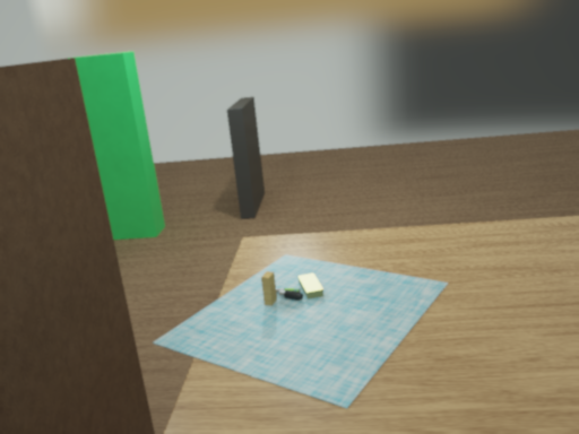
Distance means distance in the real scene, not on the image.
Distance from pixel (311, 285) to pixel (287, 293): 50 millimeters
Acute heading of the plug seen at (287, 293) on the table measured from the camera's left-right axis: 29°
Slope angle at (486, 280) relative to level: 0°
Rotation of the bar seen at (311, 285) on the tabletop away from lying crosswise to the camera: 78°
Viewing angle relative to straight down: 71°
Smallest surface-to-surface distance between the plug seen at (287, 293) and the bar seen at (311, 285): 6 millimeters
